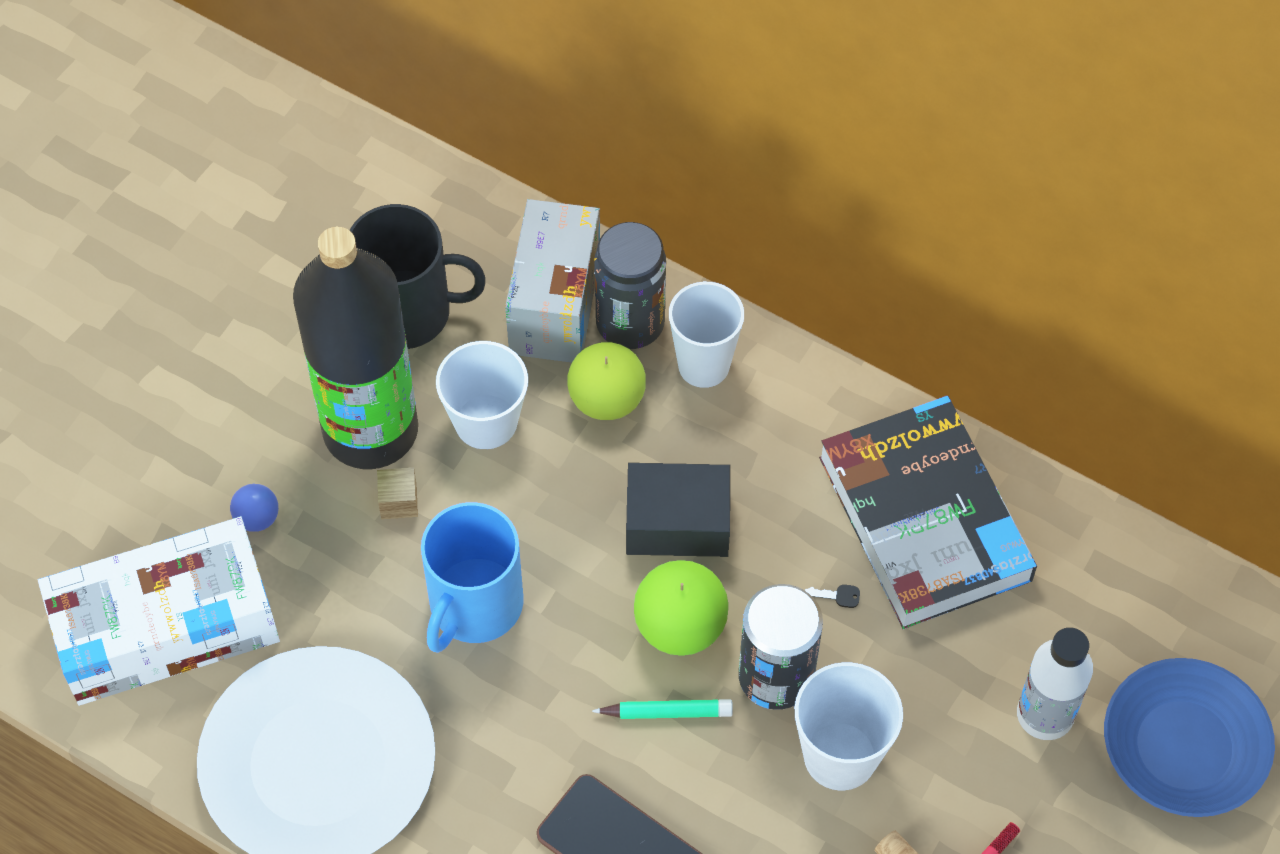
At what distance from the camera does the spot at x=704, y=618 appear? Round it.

~2.2 meters

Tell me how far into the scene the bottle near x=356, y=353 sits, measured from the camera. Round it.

~2.2 meters

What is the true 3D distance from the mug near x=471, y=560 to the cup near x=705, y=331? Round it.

~0.3 meters

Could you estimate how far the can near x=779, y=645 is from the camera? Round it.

~2.1 meters

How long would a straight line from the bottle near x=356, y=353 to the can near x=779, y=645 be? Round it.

~0.4 meters

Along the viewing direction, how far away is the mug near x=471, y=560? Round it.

~2.3 meters

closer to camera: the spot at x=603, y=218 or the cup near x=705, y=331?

the cup near x=705, y=331

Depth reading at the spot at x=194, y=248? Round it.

~2.5 meters

